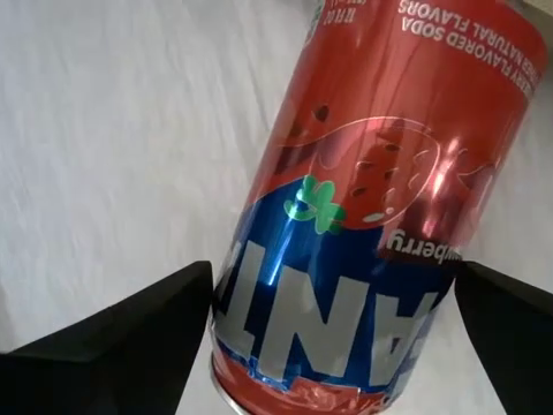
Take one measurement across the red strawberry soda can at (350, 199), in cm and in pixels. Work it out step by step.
Physical size ≈ 5.3 cm
Edge pixels: (261, 166), (464, 241)
Size in the image = √((464 - 261)² + (241 - 166)²) = 216 px
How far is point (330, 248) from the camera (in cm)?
8.2
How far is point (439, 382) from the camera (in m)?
0.146
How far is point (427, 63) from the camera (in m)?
0.079
